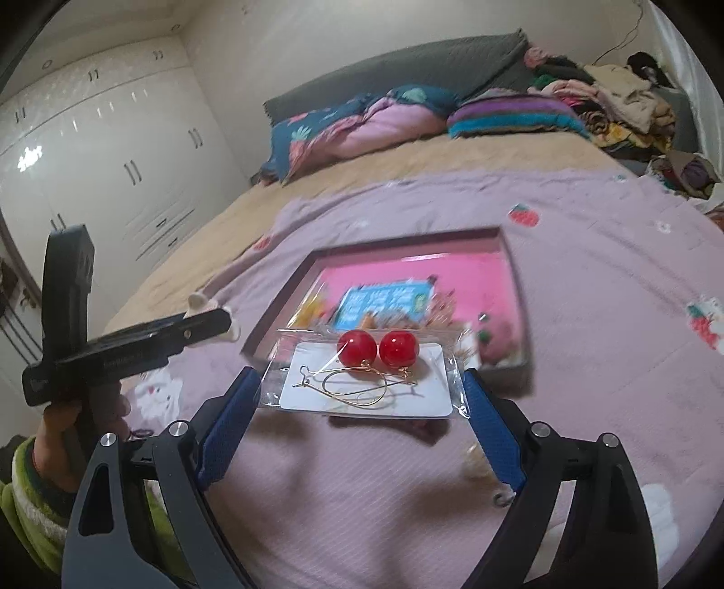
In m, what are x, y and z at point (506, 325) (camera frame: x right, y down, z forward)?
(0.131, 0.025, 0.223)

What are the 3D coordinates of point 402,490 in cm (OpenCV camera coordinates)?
(3.3, 14.7, 17.4)

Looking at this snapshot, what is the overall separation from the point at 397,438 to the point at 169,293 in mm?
843

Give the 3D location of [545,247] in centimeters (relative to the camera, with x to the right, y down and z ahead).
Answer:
(25.8, -6.9, 31.7)

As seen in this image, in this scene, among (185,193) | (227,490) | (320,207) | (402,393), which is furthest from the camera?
(185,193)

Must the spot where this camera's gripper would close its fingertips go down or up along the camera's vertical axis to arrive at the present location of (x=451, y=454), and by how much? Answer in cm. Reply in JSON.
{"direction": "down", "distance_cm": 8.5}

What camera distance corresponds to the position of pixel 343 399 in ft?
0.365

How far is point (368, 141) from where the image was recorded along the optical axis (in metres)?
1.161

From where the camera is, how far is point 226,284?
54.7 cm

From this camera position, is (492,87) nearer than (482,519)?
No

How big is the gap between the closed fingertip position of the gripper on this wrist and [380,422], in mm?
123

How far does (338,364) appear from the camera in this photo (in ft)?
0.405

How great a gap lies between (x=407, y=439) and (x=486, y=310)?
16.1cm

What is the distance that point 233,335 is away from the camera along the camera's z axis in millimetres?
201

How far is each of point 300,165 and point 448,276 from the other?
120.8 centimetres

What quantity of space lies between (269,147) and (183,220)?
1095mm

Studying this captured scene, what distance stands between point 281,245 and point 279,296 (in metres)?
0.258

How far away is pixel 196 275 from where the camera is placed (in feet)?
2.460

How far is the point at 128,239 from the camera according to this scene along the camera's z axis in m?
1.575

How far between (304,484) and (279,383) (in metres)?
0.144

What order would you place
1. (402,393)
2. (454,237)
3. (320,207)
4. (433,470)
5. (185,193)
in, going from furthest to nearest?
(185,193)
(320,207)
(454,237)
(433,470)
(402,393)

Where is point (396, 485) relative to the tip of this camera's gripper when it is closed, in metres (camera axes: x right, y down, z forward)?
(0.027, 0.108, 0.049)

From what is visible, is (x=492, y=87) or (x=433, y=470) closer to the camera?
(x=433, y=470)

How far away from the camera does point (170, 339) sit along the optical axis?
13.8 cm

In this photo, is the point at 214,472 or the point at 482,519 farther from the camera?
the point at 482,519

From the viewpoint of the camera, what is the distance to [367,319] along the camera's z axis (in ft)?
1.029

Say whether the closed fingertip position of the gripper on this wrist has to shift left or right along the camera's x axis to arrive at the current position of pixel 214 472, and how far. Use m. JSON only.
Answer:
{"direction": "left", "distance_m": 0.046}
